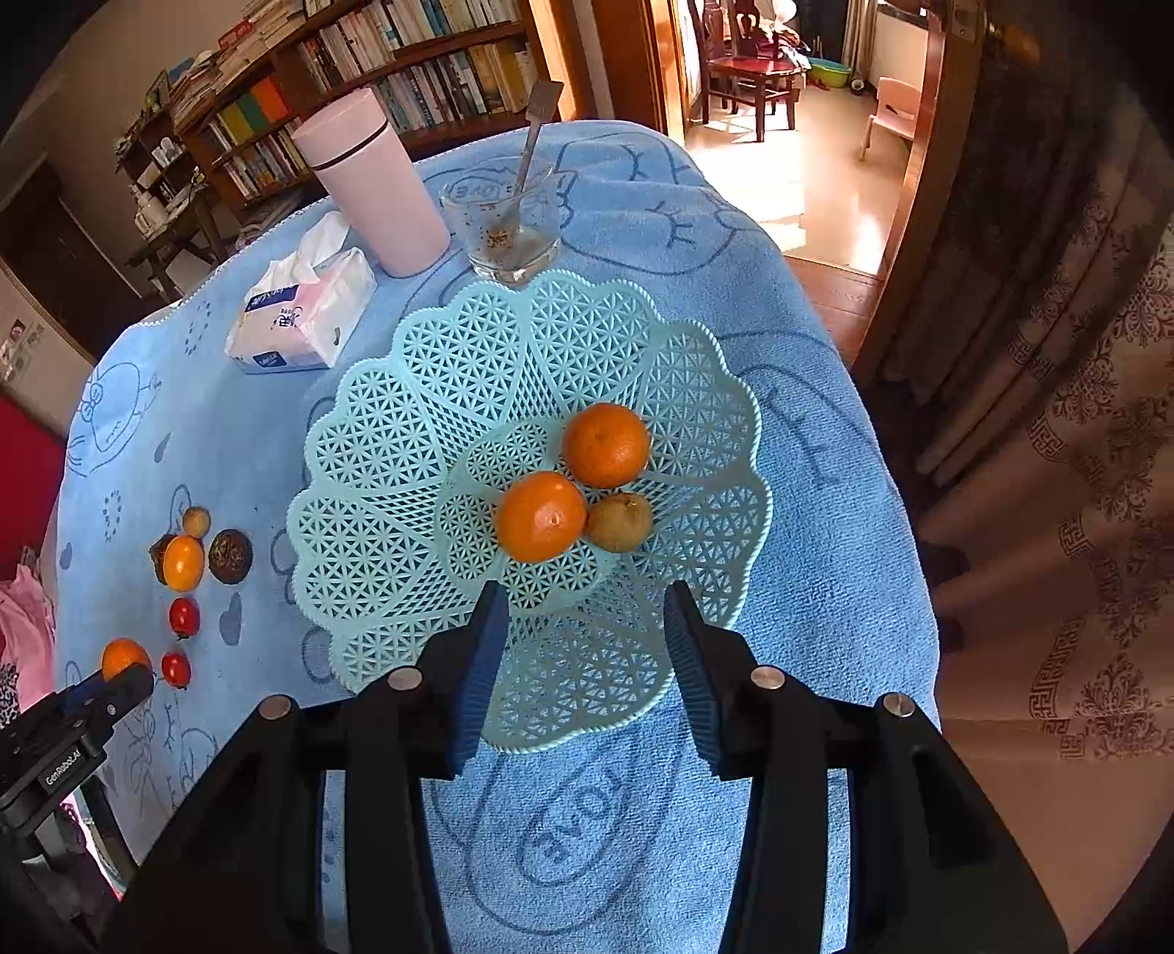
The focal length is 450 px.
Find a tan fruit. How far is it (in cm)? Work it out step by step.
Pixel: (621, 518)
Edges: (587, 518), (652, 526)
Span in pixels = sqrt((652 - 587)**2 + (526 - 518)**2) = 65 px
True span ~ 2.8 cm
Depth = focal length * true span / span in pixels = 450 * 2.8 / 65 = 19.4 cm
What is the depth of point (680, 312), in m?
0.248
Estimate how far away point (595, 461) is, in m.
0.194
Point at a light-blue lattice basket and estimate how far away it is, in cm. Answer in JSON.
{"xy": [430, 428], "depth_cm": 24.0}
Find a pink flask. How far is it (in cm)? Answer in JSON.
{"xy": [348, 140], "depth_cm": 19.9}
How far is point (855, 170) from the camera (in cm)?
151.3
